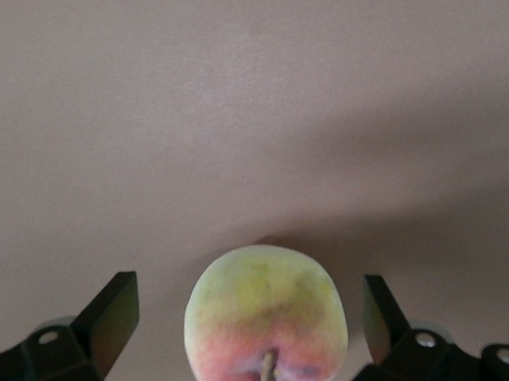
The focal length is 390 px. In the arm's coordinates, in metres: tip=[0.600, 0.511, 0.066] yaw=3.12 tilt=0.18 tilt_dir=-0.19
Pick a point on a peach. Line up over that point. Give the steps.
Peach: at (266, 315)
Where the gripper would land: (266, 258)
Gap right in the picture ≈ 0.003 m
Gap up in the picture ≈ -0.020 m
Picture right, in the arm's axes = (cos(yaw), sin(yaw)) = (cos(3.12), sin(3.12)) = (-1.000, 0.022)
Picture up, in the arm's axes = (-sin(yaw), cos(yaw)) = (-0.022, -1.000)
Move = gap right × picture right + gap up × picture up = 0.003 × (-1.000, 0.022) + (-0.020) × (-0.022, -1.000) = (-0.003, 0.020) m
New position = tip + move = (0.600, 0.511) + (-0.003, 0.020) = (0.597, 0.531) m
Length of the move = √((-0.003)² + 0.020²) = 0.02022 m
Already lined up (within 0.02 m)? 0.02022 ≥ 0.02, so no
